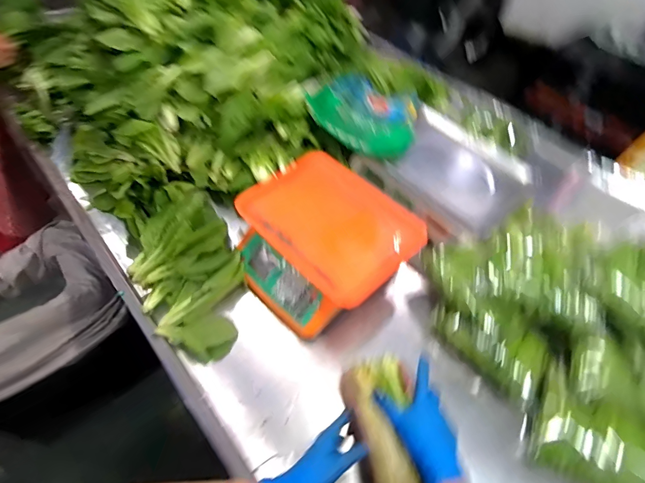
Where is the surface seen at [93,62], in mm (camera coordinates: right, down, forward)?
(-576, -450, 981)

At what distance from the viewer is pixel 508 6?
2.082 metres

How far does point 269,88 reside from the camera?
0.921 metres

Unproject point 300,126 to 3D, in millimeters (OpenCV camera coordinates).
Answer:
(-48, -249, 846)

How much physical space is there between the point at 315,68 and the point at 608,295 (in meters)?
0.739

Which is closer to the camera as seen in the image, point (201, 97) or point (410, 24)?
point (201, 97)

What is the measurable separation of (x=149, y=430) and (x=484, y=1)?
102.93 inches

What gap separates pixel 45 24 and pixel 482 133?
1260 mm

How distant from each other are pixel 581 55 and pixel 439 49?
80.8 cm

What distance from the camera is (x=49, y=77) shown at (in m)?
1.086

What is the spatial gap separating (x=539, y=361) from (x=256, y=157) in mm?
691

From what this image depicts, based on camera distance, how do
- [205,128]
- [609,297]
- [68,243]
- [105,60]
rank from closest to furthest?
[609,297]
[205,128]
[105,60]
[68,243]

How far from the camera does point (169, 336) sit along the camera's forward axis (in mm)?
684

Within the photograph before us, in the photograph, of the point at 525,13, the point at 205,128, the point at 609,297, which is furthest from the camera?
the point at 525,13

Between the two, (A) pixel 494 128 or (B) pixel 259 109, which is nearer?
(B) pixel 259 109

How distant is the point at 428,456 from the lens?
0.495 meters

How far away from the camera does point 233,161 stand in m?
0.883

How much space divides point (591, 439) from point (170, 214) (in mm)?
799

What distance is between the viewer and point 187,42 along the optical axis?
2.774ft

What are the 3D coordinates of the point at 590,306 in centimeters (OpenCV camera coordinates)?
(42.3, 10.3, 61.7)

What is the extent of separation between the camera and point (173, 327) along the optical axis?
693 millimetres

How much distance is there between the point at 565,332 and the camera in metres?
0.652

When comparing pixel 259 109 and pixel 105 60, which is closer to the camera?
pixel 259 109
